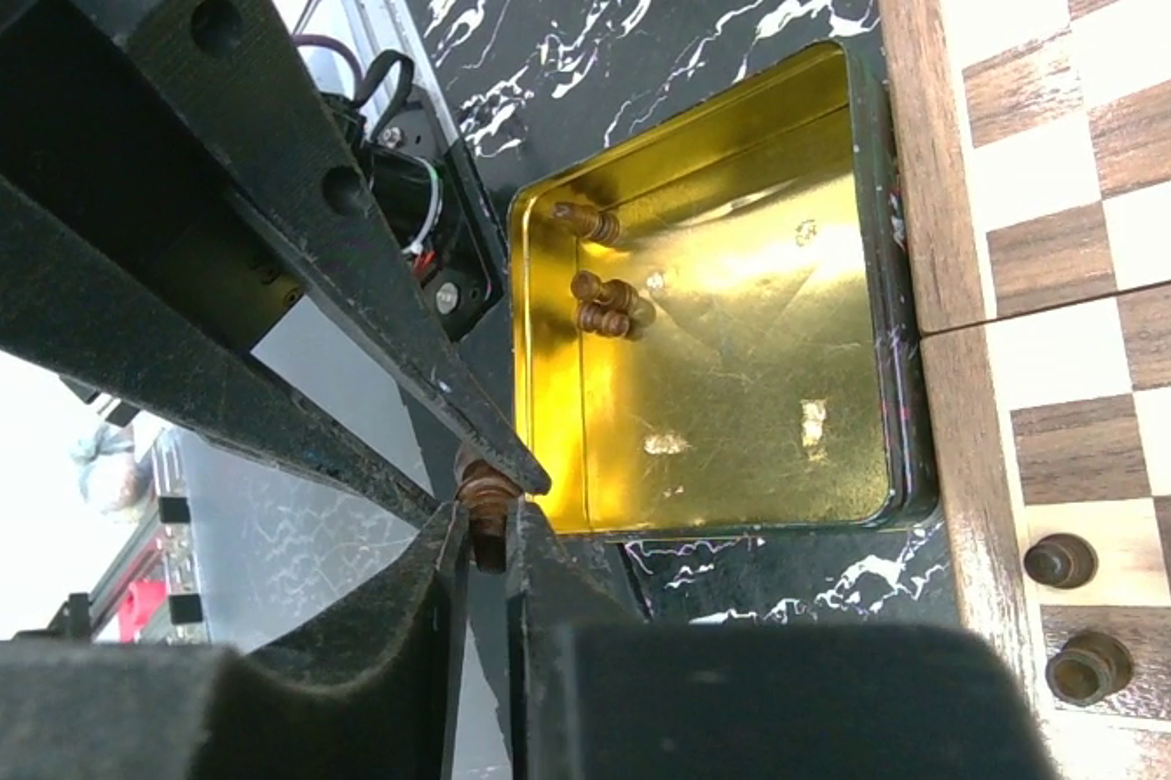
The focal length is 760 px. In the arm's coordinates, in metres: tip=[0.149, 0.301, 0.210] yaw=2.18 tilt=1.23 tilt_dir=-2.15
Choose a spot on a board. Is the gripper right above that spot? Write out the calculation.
Board: pixel (1082, 103)
Going straight down, the gripper lands at: (819, 536)
Offset right in the picture ≈ 0.084 m
Offset up in the picture ≈ 0.127 m
Picture right, in the arm's axes = (cos(yaw), sin(yaw)) = (cos(2.18), sin(2.18)) = (-0.572, 0.820)
Picture up, in the arm's axes = (-sin(yaw), cos(yaw)) = (-0.820, -0.572)
Move = offset right × picture right + offset up × picture up = 0.084 × (-0.572, 0.820) + 0.127 × (-0.820, -0.572) = (-0.152, -0.004) m
New position = tip + move = (0.149, 0.301) + (-0.152, -0.004) = (-0.003, 0.297) m
Distance to move = √((-0.152)² + (-0.004)²) = 0.152 m
Lined up (within 0.02 m)? 0.152 ≥ 0.02, so no
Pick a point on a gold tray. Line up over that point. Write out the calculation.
Gold tray: pixel (702, 426)
Going straight down, the gripper lands at: (819, 536)
Offset right in the picture ≈ -0.071 m
Offset up in the picture ≈ 0.053 m
Picture right, in the arm's axes = (cos(yaw), sin(yaw)) = (cos(2.18), sin(2.18)) = (-0.572, 0.820)
Picture up, in the arm's axes = (-sin(yaw), cos(yaw)) = (-0.820, -0.572)
Move = offset right × picture right + offset up × picture up = -0.071 × (-0.572, 0.820) + 0.053 × (-0.820, -0.572) = (-0.003, -0.089) m
New position = tip + move = (0.149, 0.301) + (-0.003, -0.089) = (0.146, 0.212) m
Distance to move = √((-0.003)² + (-0.089)²) = 0.089 m
Lined up to begin with (within 0.02 m)? 0.089 ≥ 0.02, so no
